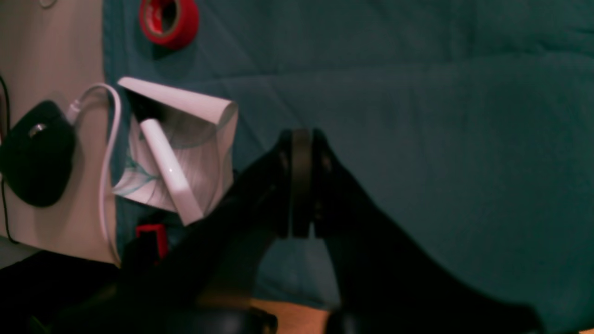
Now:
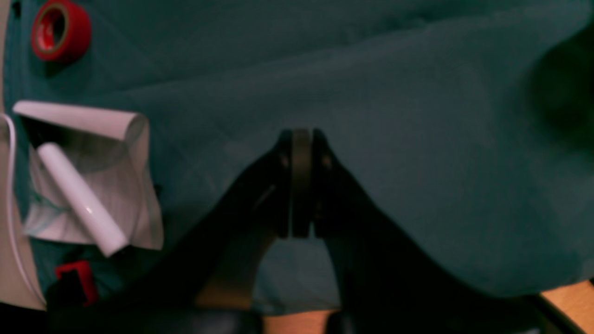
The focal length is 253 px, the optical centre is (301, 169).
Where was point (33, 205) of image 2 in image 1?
[127, 169]
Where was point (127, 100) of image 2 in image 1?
[220, 88]
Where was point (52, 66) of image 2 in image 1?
[160, 49]
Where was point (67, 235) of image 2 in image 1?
[153, 200]
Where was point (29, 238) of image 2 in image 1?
[115, 197]
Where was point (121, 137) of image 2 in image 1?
[216, 121]
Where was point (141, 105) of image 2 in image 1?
[232, 94]
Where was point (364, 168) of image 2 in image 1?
[444, 184]
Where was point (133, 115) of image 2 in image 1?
[229, 103]
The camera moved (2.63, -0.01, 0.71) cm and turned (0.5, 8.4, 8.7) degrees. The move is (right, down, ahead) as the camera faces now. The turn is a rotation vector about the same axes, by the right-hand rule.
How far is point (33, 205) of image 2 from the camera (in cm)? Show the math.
In image 1: (127, 169)
Lens distortion: too large to triangulate
Estimated depth ≈ 20.6 cm
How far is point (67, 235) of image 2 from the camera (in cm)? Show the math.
In image 1: (153, 200)
Lens distortion: small
Without the rotation = (153, 200) rotated by (-0.5, -8.4, -8.7) degrees = (106, 233)
Parallax in x = 106 - 67 = 39 px
Pixels from centre = 106 - 301 = -195 px
Depth = (focal length · move right - pixels from centre · move ahead) / parallax = (253 · 2.63 - (-195) · 0.71) / 39 = (665.39 - (-138.45)) / 39 = 803.84 / 39 = 20.6 cm
